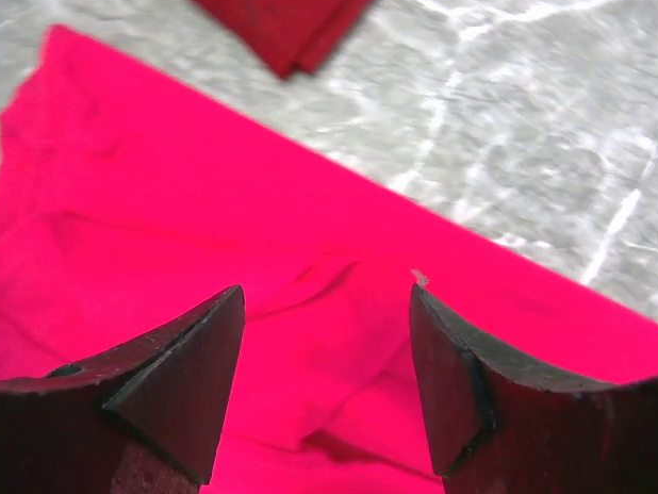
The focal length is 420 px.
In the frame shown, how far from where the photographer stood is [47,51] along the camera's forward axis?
239 millimetres

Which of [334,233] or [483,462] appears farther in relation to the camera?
[334,233]

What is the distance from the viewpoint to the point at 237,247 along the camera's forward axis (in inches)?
9.35

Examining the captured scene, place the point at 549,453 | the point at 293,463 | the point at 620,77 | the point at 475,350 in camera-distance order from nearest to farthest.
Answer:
the point at 549,453
the point at 475,350
the point at 293,463
the point at 620,77

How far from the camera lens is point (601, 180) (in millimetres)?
248

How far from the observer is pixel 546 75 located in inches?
9.96

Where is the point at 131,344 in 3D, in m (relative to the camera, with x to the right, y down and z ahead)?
(-0.045, 0.022, 0.096)

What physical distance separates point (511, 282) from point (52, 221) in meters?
0.26

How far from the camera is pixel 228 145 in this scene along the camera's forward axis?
0.793 feet

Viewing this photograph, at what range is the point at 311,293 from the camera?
23.5cm

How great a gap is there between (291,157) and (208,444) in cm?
16.7

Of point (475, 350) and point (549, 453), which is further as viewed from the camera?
point (475, 350)

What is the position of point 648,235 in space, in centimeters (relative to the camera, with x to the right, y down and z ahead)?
(19.4, -0.7, 24.6)

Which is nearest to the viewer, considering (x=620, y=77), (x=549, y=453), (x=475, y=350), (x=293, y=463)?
(x=549, y=453)

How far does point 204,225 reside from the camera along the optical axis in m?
0.24

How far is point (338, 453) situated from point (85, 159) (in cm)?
21.7

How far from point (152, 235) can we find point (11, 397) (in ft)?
0.66

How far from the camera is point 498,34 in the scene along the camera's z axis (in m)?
0.26

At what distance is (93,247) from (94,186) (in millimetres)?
34

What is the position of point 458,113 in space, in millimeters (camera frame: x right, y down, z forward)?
(79, -81, 251)

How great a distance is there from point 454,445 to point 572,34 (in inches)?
10.65

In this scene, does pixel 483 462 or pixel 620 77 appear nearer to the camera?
pixel 483 462

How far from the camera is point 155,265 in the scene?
0.24 metres
